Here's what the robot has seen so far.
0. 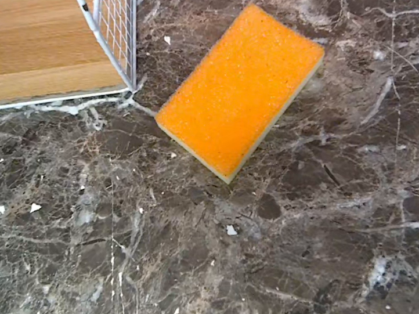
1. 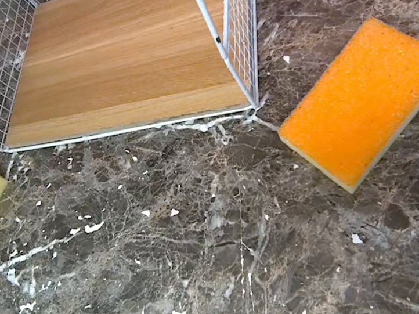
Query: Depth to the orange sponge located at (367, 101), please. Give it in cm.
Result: around 29.1 cm
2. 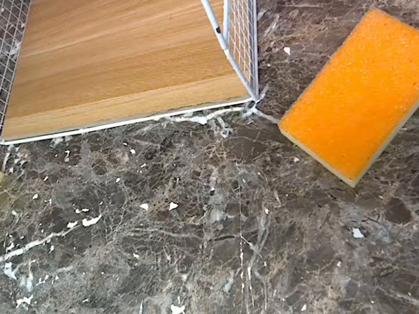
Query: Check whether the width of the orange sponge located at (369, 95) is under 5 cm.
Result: no
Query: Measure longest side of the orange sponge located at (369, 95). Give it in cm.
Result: around 11.8 cm
